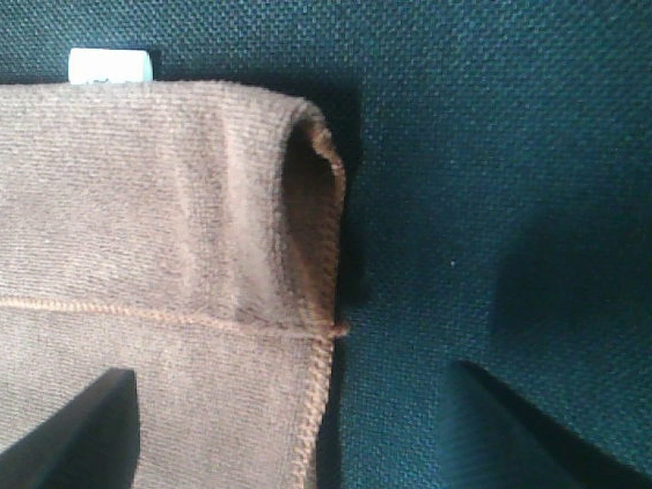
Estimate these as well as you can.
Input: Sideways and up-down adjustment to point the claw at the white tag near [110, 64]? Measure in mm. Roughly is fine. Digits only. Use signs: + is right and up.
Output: [-47, 65]
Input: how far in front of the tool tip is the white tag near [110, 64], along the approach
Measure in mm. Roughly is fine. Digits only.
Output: 70
